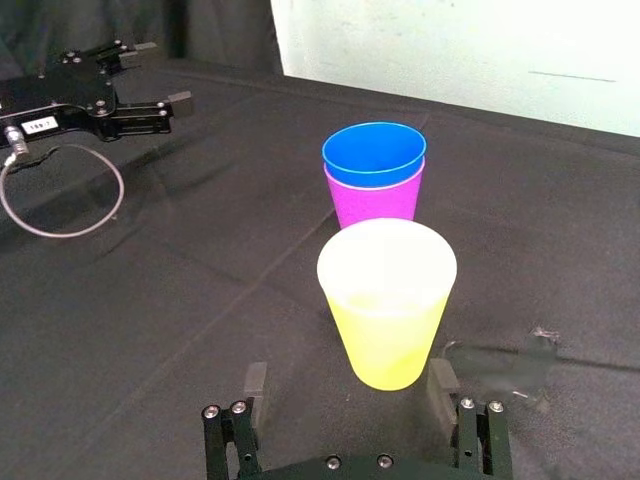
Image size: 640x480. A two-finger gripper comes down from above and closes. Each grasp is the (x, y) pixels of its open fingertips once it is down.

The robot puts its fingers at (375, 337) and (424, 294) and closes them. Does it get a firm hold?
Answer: No

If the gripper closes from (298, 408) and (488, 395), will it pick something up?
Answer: No

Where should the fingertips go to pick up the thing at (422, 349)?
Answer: [[306, 299], [470, 300]]

